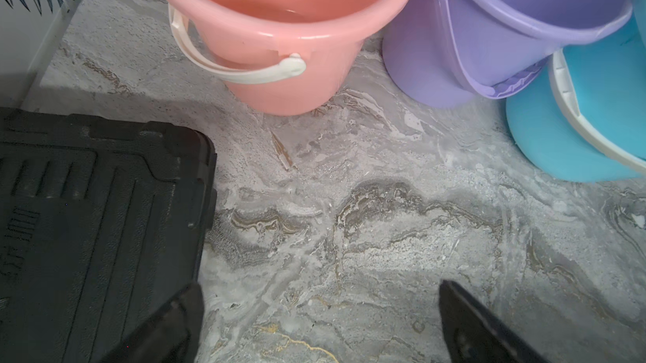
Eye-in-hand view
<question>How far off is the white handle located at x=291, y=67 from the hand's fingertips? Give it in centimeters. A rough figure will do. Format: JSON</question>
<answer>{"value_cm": 13}</answer>
